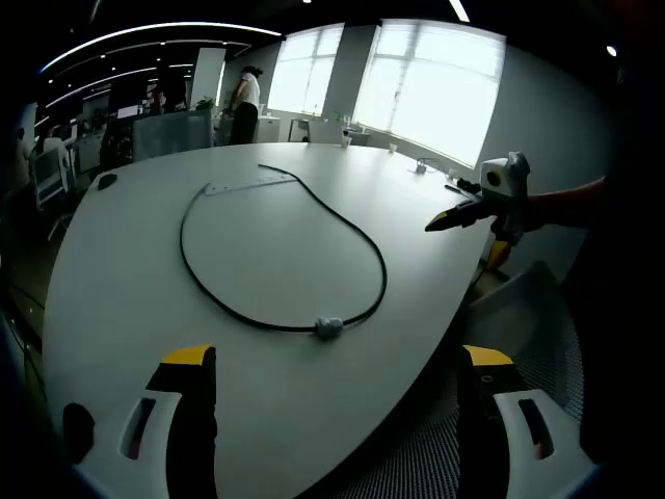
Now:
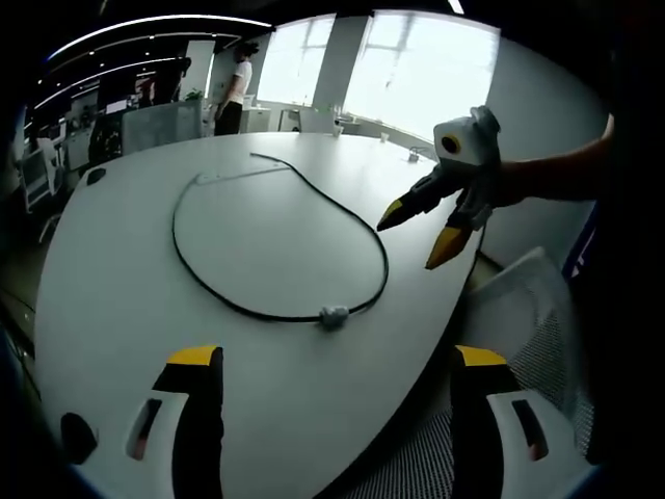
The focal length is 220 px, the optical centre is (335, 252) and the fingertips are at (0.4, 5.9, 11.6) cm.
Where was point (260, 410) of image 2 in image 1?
[253, 412]
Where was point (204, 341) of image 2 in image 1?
[200, 342]
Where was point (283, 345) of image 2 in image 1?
[279, 353]
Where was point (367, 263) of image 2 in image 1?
[366, 276]
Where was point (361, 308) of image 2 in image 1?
[356, 320]
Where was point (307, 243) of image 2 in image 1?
[308, 255]
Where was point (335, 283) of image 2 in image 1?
[333, 294]
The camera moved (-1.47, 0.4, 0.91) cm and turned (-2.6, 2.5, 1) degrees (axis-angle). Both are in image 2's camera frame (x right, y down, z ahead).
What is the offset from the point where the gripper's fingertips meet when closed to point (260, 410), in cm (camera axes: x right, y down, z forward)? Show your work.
Match in image 1: (253, 412)
Lens distortion: too large to triangulate
Depth ≈ 15.2 cm
Right of the camera ≈ -6.8 cm
Down from the camera ≈ 14.2 cm
From the fingertips = (right, down, depth) - fingertips = (-6.8, 14.2, 15.2) - (0.4, 5.9, 11.6) = (-7.2, 8.3, 3.6) cm
Is that point where the fingertips would close? no
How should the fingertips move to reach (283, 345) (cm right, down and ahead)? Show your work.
Match in image 1: (279, 353)
Lens distortion: too large to triangulate
Depth ≈ 21.4 cm
Right of the camera ≈ -5.6 cm
Down from the camera ≈ 9.9 cm
From the fingertips = (right, down, depth) - fingertips = (-5.6, 9.9, 21.4) - (0.4, 5.9, 11.6) = (-6.0, 4.0, 9.8) cm
Is that point where the fingertips would close? no
